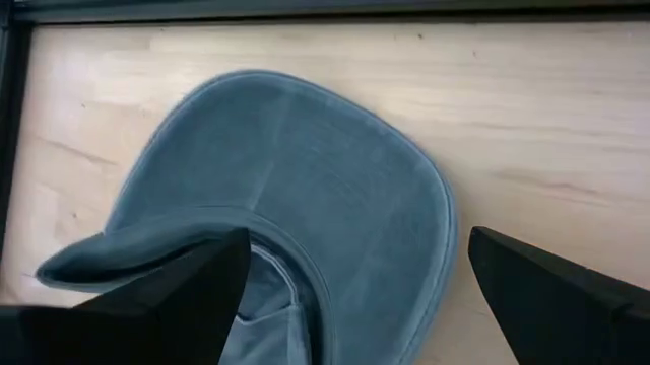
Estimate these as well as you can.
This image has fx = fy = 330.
how much do we shift the wrist sideways to center the fingers on the brim at (142,252)
A: right: 11 cm
B: left: 11 cm
B
If we only count the gripper's forward direction, how far is the brim at (142,252) from the fingertips?
A: 16 cm
B: 6 cm
C: 10 cm
B
